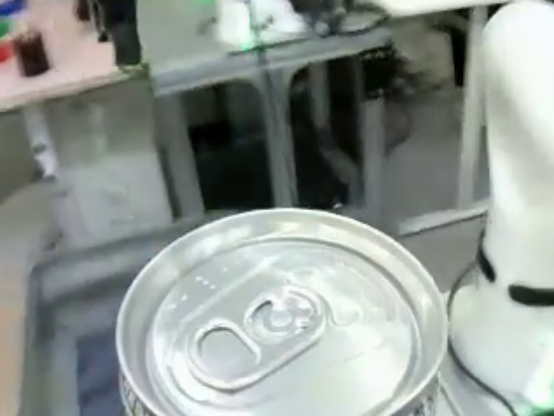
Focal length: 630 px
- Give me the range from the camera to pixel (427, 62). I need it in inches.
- Approximately 116.0 inches.
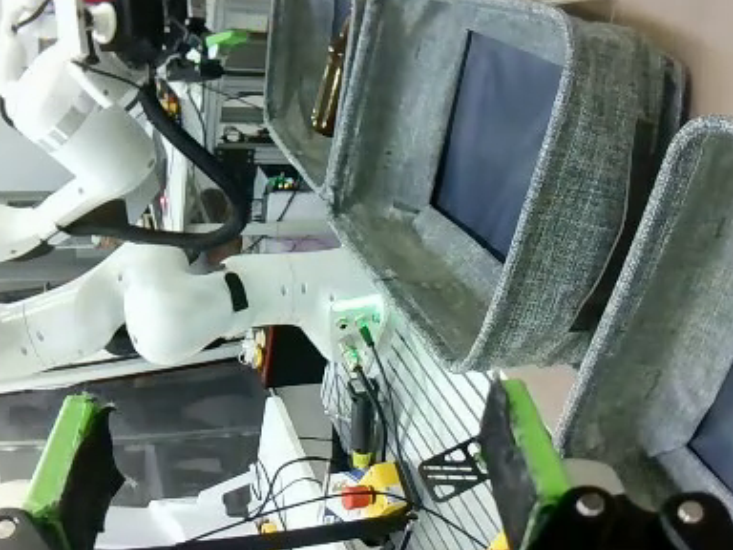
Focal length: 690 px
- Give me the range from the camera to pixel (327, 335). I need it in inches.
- Approximately 42.8 inches.
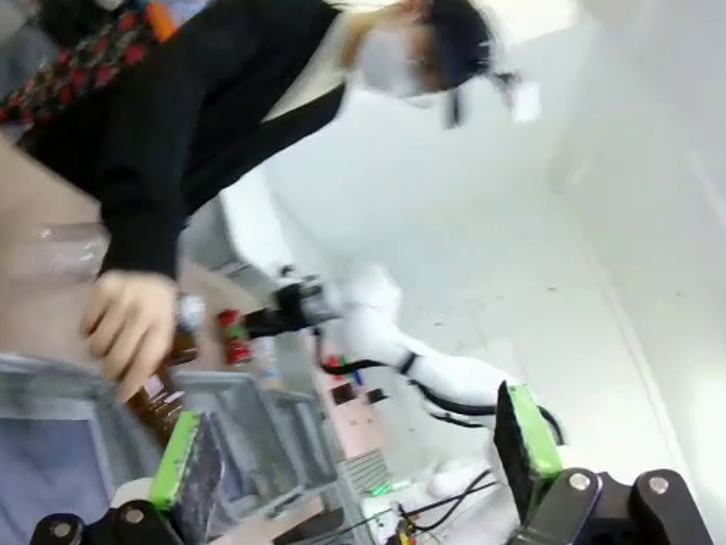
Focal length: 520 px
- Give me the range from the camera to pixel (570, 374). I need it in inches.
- Approximately 131.0 inches.
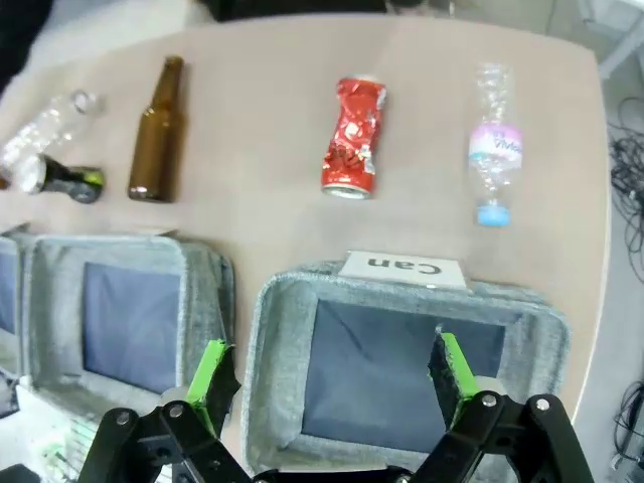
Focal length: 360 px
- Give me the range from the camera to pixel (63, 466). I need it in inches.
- Approximately 24.1 inches.
